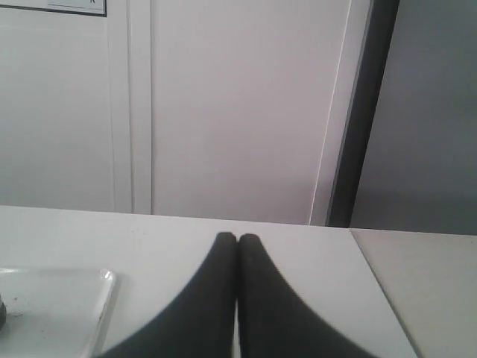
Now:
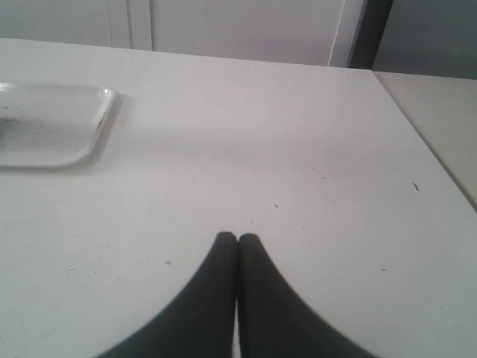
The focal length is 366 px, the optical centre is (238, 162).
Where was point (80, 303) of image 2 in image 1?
out of view
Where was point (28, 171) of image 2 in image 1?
out of view
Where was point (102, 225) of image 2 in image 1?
out of view
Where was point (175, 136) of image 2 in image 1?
hidden
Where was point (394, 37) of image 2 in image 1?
[366, 187]
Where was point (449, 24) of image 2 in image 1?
[412, 176]
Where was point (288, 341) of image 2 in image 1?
on the gripper
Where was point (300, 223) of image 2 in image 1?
out of view
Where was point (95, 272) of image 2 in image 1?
out of view
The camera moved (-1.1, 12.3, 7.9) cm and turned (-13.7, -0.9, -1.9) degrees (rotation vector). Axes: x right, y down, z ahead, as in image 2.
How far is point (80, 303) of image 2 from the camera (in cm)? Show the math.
In image 1: out of view, so can't triangulate
Depth by eye ≈ 26.7 cm
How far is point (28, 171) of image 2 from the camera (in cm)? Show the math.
In image 1: out of view, so can't triangulate
Depth by eye ≈ 38.0 cm
